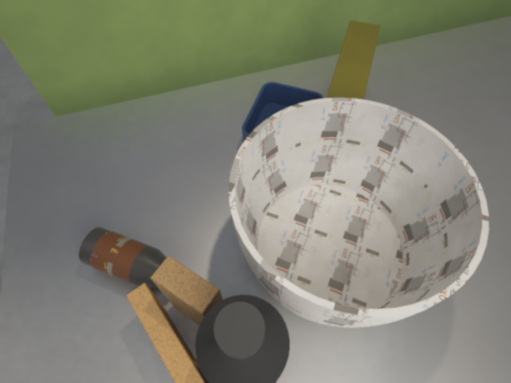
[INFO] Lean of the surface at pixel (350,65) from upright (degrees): 90
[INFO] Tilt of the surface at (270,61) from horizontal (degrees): 90
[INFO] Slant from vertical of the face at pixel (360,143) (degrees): 8
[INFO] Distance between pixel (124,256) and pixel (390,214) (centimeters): 31
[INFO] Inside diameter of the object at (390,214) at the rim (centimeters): 21
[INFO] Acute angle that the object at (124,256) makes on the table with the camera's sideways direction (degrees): 22
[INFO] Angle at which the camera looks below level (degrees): 58
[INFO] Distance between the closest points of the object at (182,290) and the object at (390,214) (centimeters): 3
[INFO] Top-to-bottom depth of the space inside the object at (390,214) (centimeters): 13
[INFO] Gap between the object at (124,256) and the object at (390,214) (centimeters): 7
